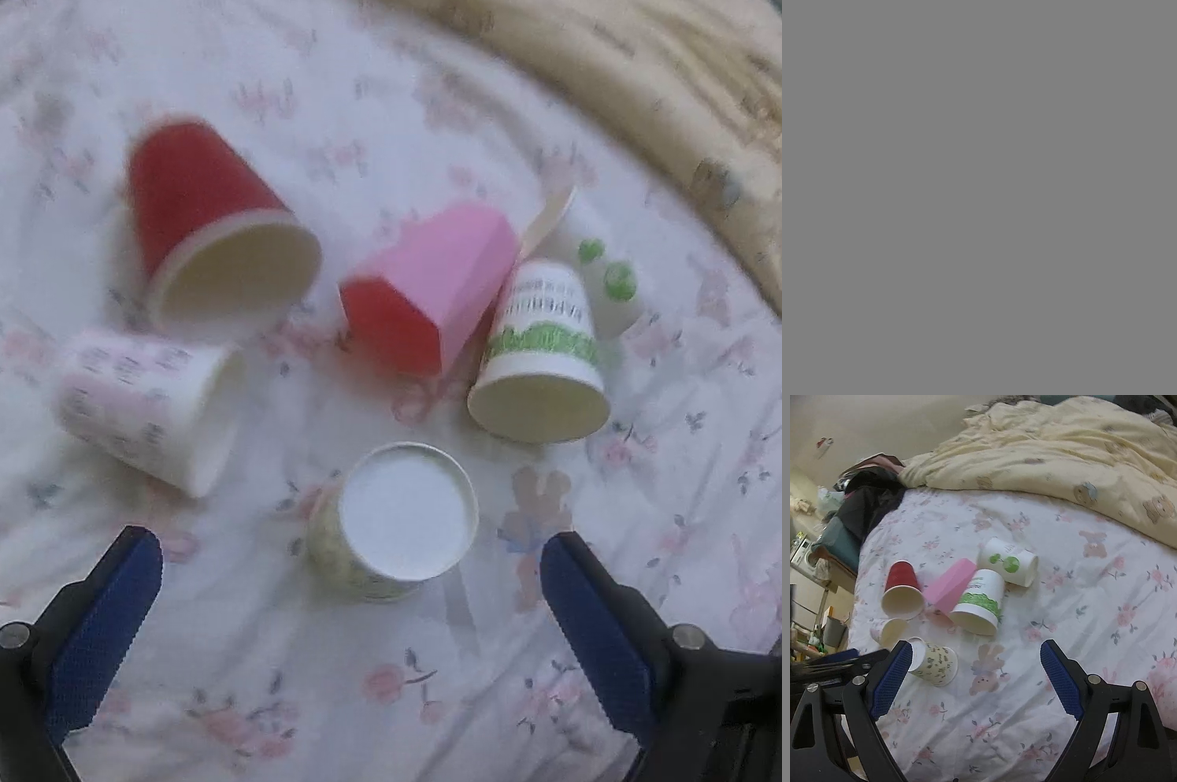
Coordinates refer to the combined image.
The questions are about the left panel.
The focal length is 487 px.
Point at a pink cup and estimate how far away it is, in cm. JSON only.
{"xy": [434, 289], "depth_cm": 21.9}
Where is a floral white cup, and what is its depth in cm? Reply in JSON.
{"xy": [151, 407], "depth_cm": 17.6}
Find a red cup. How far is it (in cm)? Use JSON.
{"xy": [213, 242], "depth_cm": 18.3}
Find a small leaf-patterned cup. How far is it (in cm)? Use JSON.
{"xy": [395, 525], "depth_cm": 17.5}
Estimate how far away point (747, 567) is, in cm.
23.6
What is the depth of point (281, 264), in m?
0.225
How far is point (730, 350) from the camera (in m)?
0.299
